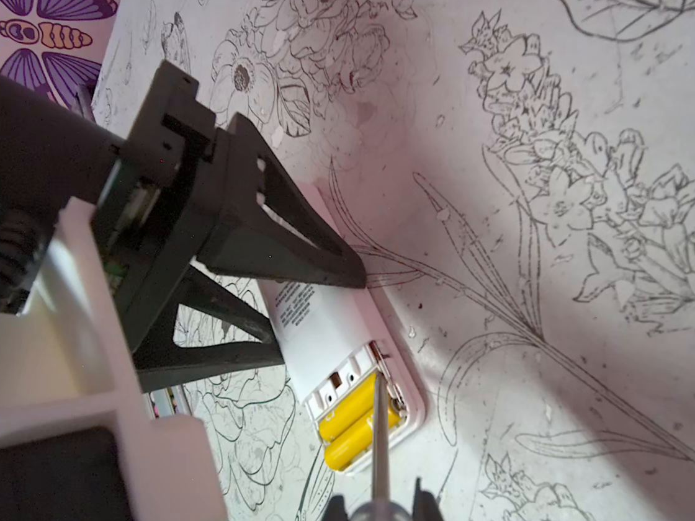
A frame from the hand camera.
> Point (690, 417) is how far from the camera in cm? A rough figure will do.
10
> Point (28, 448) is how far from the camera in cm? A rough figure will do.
9
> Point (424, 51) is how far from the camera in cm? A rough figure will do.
18
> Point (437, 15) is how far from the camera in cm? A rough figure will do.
18
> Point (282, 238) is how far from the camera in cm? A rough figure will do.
14
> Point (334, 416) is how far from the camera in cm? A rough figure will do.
18
